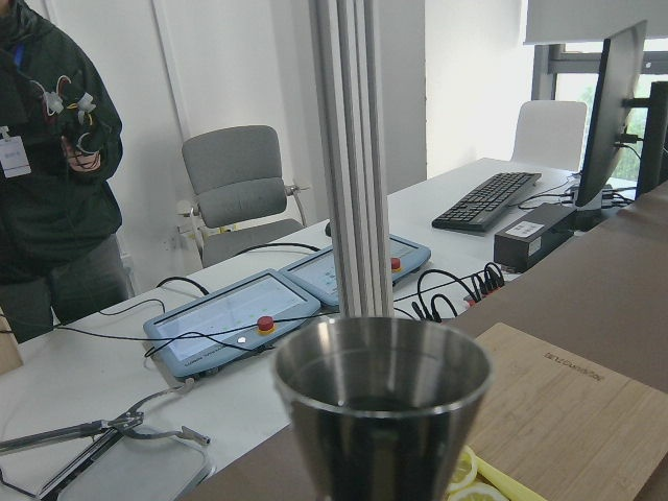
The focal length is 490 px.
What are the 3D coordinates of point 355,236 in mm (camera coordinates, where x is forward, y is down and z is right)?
(522, -18, 22)

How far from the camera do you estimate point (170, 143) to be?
2332 mm

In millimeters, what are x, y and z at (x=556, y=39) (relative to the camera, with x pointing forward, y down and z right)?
(2627, -1163, 1206)

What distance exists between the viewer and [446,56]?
2368 mm

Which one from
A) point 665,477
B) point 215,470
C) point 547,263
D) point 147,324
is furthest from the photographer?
point 147,324

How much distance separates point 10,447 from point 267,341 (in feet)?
1.303

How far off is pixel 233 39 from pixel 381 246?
2.175m

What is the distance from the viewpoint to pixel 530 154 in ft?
8.645

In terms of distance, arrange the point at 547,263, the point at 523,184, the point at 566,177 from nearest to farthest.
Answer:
the point at 547,263
the point at 523,184
the point at 566,177

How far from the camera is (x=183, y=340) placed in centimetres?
88.3

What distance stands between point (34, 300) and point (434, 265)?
3.387 feet

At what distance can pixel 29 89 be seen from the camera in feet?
3.063

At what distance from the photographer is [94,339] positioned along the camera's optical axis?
3.220 feet

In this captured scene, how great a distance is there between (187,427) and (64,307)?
0.810m

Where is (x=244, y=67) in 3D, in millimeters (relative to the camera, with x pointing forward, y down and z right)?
(2461, -943, -455)

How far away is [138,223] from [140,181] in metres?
0.208

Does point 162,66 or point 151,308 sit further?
point 162,66

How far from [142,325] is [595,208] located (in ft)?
3.484

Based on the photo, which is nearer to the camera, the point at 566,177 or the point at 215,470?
the point at 215,470

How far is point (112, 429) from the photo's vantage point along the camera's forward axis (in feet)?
2.276

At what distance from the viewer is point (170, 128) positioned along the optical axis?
231.3 centimetres

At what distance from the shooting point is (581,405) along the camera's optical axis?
527 mm

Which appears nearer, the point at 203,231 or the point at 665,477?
the point at 665,477
